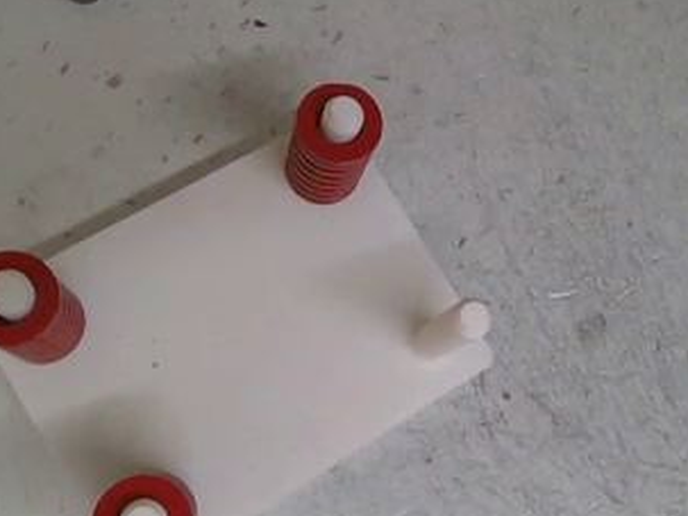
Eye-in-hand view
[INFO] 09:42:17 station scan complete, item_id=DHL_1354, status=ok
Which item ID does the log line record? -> DHL_1354
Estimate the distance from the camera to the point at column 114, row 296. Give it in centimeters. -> 33.1 cm.
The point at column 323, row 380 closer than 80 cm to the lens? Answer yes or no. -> Yes.
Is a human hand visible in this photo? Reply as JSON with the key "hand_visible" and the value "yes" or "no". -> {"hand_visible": "no"}
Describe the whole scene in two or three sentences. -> A flat white plate with upright pegs near its corners rests on a pale, speckled surface. Three of the pegs in view carry red coiled or ringed pieces that look like springs, while the peg on the right is bare.
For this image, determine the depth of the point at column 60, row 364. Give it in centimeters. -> 32.2 cm.
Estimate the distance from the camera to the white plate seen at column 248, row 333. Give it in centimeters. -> 33.4 cm.
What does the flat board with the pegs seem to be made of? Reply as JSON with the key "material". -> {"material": "plastic"}
